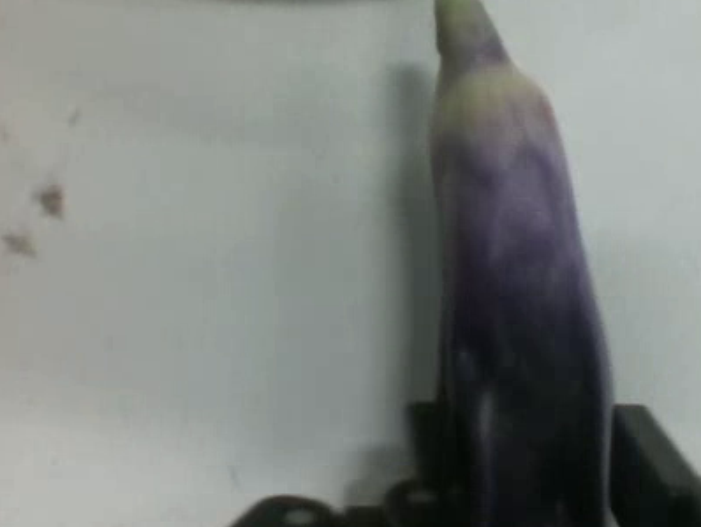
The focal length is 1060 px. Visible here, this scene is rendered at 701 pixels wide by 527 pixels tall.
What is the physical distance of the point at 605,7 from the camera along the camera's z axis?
0.742 ft

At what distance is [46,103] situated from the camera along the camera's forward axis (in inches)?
9.08

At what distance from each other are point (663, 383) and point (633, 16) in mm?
77

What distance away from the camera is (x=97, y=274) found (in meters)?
0.227

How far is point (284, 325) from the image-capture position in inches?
8.87

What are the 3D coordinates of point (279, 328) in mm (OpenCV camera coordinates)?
(-15, 14, 226)

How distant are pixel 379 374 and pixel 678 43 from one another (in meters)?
0.094

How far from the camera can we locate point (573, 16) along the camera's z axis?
0.743ft

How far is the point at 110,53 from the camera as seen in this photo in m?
0.231

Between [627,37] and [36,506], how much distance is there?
0.158 meters

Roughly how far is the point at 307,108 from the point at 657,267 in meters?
0.082

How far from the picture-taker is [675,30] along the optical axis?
22.5 cm

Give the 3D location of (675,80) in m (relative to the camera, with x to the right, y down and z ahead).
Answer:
(0.068, -0.038, 0.224)

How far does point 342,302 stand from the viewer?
0.735 ft

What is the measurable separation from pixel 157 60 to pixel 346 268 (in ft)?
0.199

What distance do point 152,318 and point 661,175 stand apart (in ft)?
0.364

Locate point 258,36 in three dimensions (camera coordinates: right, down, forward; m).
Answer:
(-0.020, -0.049, 0.230)

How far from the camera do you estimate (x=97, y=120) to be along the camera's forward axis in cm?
23.0
